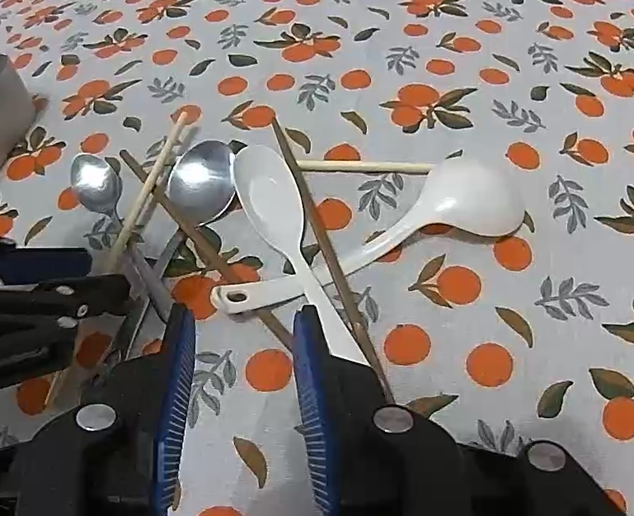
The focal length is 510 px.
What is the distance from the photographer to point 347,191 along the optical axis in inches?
10.94

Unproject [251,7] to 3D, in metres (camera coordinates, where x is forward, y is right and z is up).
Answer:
(0.407, -0.054, 0.221)

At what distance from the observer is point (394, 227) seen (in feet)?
0.824

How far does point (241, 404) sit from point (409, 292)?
0.093m

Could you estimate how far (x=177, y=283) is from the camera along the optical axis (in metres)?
0.253

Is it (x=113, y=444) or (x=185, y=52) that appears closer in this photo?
(x=113, y=444)

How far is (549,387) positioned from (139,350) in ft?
0.629

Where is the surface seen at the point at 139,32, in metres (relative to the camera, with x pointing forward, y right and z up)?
(0.405, -0.157, 0.202)

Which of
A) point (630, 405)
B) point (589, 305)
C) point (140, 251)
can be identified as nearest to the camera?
point (630, 405)

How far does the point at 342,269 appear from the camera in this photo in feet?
0.816

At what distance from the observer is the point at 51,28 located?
0.438m

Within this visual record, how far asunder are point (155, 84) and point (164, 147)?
0.079m

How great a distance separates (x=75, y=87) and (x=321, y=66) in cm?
20.3

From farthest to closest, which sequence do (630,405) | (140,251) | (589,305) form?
(140,251), (589,305), (630,405)

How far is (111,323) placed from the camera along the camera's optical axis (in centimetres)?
24.1

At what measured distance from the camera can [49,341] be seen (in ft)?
0.500

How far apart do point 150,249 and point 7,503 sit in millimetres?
212

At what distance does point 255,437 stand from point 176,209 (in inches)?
5.32

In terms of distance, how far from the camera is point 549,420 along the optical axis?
19.8 centimetres

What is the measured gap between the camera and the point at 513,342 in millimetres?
221

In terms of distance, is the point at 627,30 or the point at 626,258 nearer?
the point at 626,258

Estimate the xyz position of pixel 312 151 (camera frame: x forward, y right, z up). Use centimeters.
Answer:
(29.8, -0.2, 6.3)

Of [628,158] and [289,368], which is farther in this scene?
[628,158]
